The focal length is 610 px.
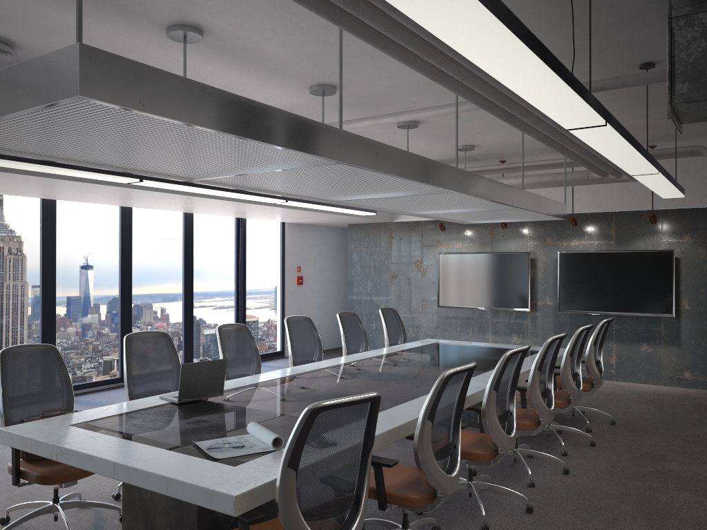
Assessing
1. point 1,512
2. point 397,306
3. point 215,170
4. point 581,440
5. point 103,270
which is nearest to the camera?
point 215,170

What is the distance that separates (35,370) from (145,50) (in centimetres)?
248

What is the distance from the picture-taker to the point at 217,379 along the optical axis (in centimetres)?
440

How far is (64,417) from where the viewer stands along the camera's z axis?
3804 mm

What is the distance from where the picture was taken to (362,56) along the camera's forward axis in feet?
15.8

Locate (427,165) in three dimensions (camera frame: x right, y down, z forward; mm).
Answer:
(540, -721, 4453)

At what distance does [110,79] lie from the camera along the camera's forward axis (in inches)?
89.9

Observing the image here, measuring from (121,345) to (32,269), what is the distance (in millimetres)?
1681

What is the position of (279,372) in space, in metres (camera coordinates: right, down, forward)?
(-0.66, 0.96, 5.48)

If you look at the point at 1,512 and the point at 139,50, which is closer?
the point at 1,512

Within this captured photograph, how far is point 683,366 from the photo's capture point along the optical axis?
8.63 metres

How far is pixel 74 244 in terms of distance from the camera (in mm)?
8145

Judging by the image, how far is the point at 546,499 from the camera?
4.45 meters

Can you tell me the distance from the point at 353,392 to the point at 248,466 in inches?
71.5

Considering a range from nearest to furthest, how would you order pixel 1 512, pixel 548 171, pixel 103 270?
1. pixel 1 512
2. pixel 103 270
3. pixel 548 171

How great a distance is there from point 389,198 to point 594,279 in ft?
16.4

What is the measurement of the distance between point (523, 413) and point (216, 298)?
20.8ft

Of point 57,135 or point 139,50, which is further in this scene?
point 139,50

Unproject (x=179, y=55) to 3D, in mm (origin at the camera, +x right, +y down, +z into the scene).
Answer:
(-1367, -1643, 4800)

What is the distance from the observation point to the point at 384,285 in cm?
1137

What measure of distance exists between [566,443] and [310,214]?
5418mm

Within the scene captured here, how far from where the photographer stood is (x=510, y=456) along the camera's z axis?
5478mm
